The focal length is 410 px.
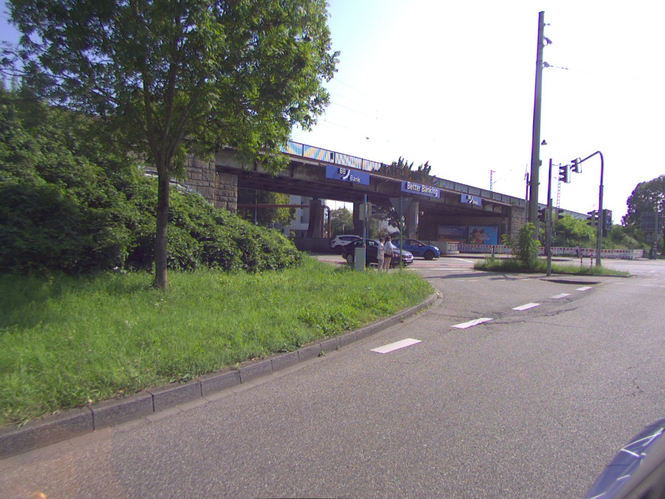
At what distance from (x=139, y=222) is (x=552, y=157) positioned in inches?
2107

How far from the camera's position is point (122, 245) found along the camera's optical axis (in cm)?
878

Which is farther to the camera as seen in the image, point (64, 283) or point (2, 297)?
point (64, 283)

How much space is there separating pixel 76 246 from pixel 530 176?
65.5 ft

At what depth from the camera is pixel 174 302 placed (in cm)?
742

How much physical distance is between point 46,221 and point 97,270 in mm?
1961

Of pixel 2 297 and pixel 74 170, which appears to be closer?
pixel 2 297

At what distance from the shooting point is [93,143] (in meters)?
7.26

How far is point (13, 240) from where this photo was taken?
25.2 feet

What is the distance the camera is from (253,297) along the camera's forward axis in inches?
321

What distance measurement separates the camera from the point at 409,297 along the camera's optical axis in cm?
981

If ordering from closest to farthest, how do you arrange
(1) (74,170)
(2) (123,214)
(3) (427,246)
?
(2) (123,214)
(1) (74,170)
(3) (427,246)

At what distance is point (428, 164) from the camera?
72235mm

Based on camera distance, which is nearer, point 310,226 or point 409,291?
point 409,291

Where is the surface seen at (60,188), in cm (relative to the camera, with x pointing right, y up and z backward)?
(-726, 157, -1049)

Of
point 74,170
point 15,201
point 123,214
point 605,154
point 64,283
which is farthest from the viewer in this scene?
point 605,154

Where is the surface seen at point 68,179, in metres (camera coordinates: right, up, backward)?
(-7.26, 1.84, -10.85)

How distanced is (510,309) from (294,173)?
21046 millimetres

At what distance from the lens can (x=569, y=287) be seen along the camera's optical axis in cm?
1459

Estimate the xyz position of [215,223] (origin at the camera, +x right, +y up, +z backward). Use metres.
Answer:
(-3.70, 0.77, -12.72)

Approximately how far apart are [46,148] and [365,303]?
35.4 feet

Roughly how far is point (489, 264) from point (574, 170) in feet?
37.6

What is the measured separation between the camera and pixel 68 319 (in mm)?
5349
